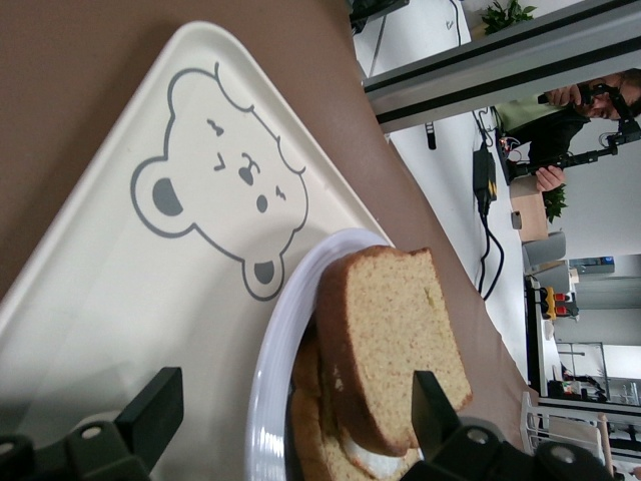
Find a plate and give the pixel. (264, 391)
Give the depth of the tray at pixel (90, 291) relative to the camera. 13.8 cm
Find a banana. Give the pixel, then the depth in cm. I don't see any banana in this image.
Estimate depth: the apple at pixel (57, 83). I can't see the apple here.
